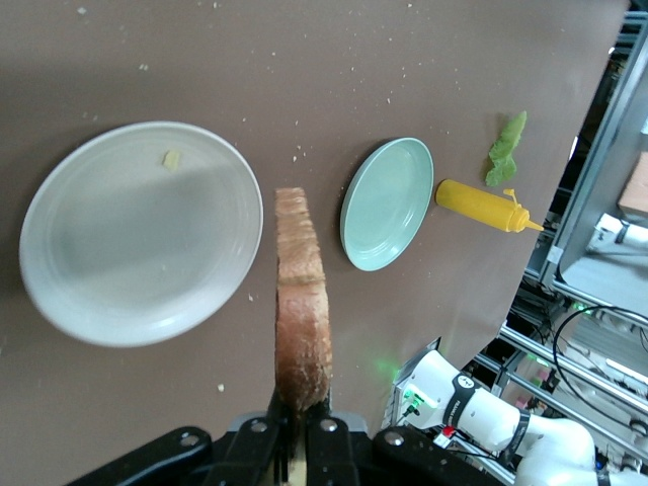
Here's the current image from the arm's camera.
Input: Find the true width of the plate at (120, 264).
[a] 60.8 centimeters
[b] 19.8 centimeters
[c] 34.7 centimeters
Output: [b]
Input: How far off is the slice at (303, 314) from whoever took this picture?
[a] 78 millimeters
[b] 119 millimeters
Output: [b]
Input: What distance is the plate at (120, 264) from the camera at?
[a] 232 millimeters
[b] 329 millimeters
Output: [b]
